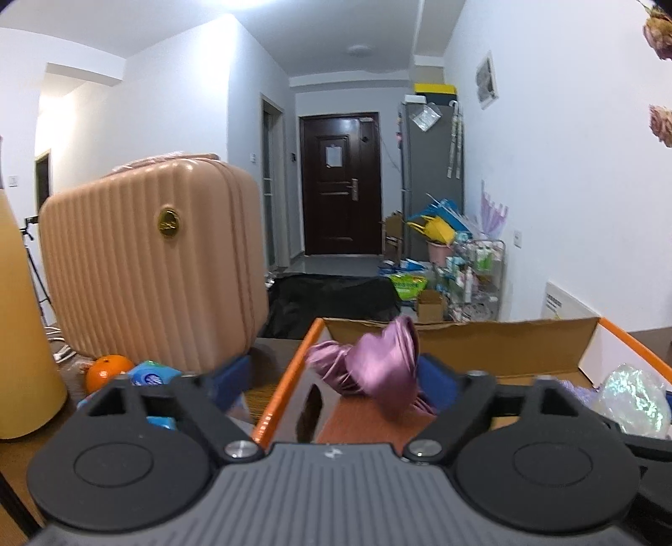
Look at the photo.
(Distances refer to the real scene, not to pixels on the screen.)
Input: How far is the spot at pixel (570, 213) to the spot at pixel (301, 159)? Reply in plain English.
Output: About 4.04 m, straight-line.
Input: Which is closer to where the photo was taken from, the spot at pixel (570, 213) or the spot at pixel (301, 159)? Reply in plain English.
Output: That's the spot at pixel (570, 213).
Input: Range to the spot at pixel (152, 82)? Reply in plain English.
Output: It's about 2.20 m away.
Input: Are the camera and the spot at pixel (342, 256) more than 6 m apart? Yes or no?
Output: no
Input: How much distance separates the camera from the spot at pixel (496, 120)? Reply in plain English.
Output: Looks like 1.63 m.
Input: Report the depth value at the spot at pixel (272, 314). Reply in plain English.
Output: Its depth is about 1.12 m.
